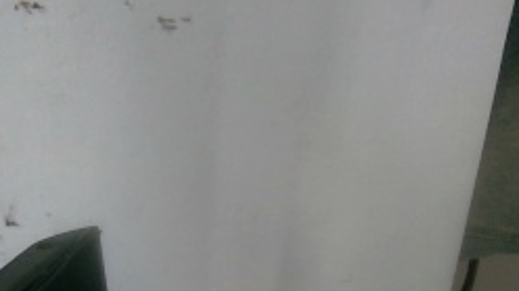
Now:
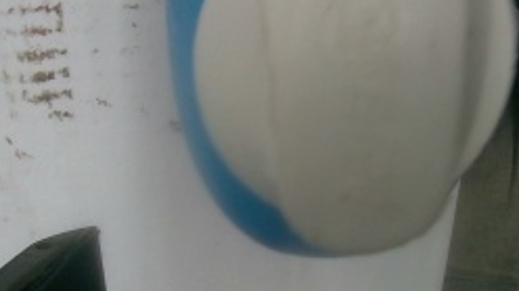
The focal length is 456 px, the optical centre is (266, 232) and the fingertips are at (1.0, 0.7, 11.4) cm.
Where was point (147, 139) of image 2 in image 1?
[132, 39]
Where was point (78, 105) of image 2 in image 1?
out of view
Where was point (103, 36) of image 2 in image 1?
out of view
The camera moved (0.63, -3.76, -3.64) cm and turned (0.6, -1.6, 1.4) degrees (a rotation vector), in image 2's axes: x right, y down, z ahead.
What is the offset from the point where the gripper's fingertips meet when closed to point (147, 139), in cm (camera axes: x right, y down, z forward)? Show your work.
In image 1: (132, 39)
Lens distortion: small
Corrected for the turn = (132, 39) rotated by (-0.6, 1.6, -1.4) degrees = (142, 49)
Shift in y = 49 − 139 = -90 px
Pixels from centre = 49 − 232 = -183 px
Depth = (focal length × move down − pixels from centre × move ahead) / shift = (456 × (-3.76) − (-183) × (-3.64)) / (-90) = (-1714.56 − 666.12) / (-90) = -2380.68 / (-90) = 26.5 cm
Right of the camera = (x − centre x) × depth / focal length = (147 − 266) × 26.5 / 456 = -6.9 cm
Down from the camera = (y − centre y) × depth / focal length = (139 − 232) × 26.5 / 456 = -5.4 cm
From the fingertips = (right, down, depth) − fingertips = (-6.9, -5.4, 26.5) − (1.0, 0.7, 11.4) = (-7.9, -6.1, 15.1) cm
Between the fingers? no
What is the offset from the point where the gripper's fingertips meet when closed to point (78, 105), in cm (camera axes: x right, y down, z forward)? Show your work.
In image 1: out of view, so can't triangulate
Depth by eye ≈ 25.9 cm
Right of the camera = (x − centre x) × depth / focal length = (78 − 266) × 25.9 / 456 = -10.7 cm
Down from the camera = (y − centre y) × depth / focal length = (105 − 232) × 25.9 / 456 = -7.2 cm
From the fingertips = (right, down, depth) − fingertips = (-10.7, -7.2, 25.9) − (1.0, 0.7, 11.4) = (-11.7, -7.9, 14.5) cm
Between the fingers? no
